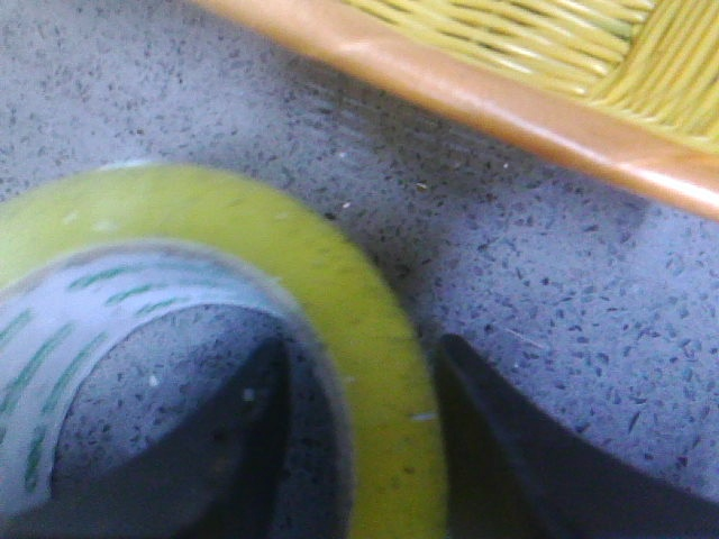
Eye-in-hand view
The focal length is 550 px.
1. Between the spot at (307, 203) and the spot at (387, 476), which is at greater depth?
spot at (307, 203)
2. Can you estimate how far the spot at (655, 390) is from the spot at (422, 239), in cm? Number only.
6
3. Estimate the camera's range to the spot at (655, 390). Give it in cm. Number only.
13
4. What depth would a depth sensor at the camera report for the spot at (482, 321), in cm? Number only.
13
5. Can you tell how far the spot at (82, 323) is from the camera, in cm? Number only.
12
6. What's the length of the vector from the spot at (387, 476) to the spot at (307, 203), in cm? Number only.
8
